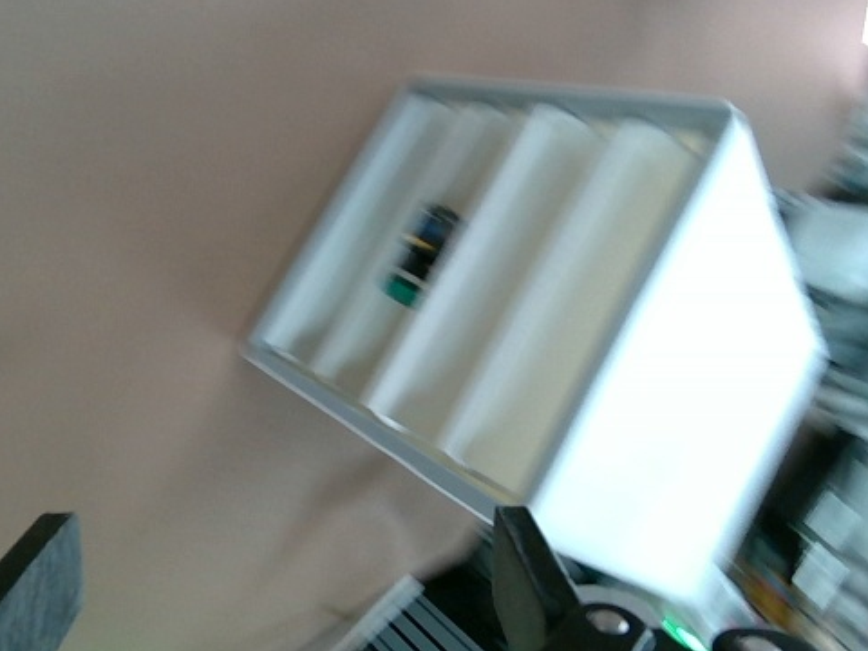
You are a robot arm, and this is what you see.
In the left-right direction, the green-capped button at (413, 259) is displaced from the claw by 7 centimeters to the right.
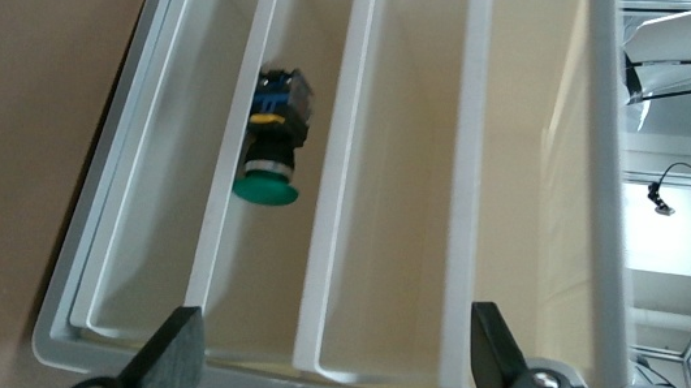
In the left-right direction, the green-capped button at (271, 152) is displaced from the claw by 5 centimeters to the left.
